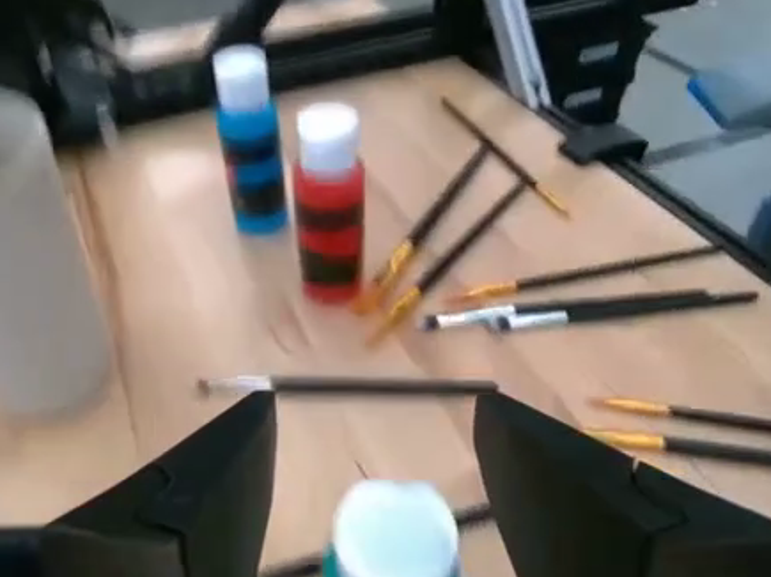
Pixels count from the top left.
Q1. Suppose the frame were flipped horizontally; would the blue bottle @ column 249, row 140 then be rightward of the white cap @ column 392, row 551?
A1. yes

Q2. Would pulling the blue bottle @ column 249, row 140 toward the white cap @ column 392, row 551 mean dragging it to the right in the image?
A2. yes

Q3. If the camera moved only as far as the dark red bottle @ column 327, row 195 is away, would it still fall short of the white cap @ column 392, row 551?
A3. no

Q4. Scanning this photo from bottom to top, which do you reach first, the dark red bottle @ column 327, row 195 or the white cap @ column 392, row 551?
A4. the white cap

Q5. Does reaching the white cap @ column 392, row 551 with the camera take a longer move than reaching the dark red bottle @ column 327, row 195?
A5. no

